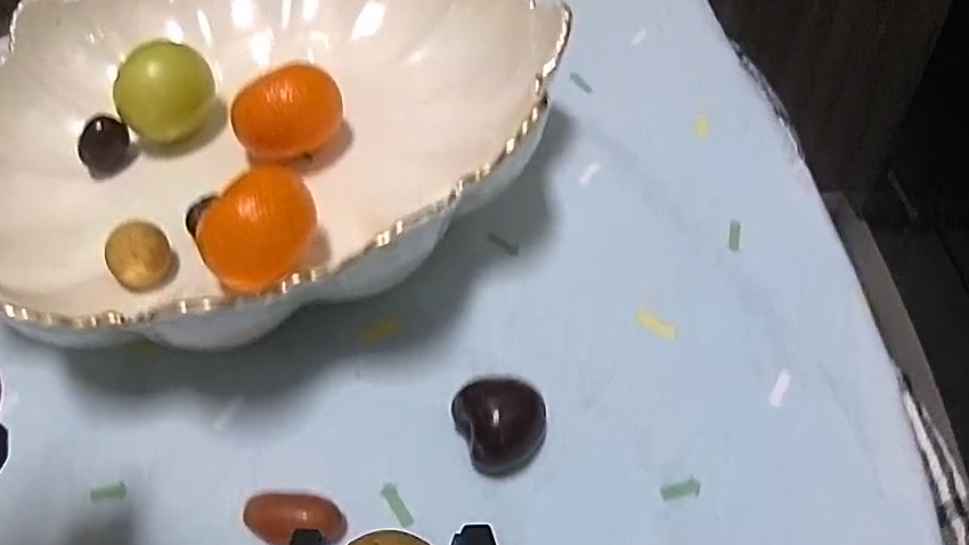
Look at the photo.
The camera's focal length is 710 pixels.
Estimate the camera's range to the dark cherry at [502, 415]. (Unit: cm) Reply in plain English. The dark cherry at [502, 415] sits 20.9cm from the camera.
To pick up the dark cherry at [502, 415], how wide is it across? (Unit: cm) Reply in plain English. In reality, the dark cherry at [502, 415] is 2.6cm wide.
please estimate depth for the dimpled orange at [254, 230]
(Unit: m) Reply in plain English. The distance from the camera to the dimpled orange at [254, 230] is 0.236m.
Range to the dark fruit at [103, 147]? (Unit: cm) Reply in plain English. The distance between the lens and the dark fruit at [103, 147] is 29.9cm.
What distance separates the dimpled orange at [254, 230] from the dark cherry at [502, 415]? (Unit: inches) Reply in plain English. The dimpled orange at [254, 230] and the dark cherry at [502, 415] are 4.1in apart.
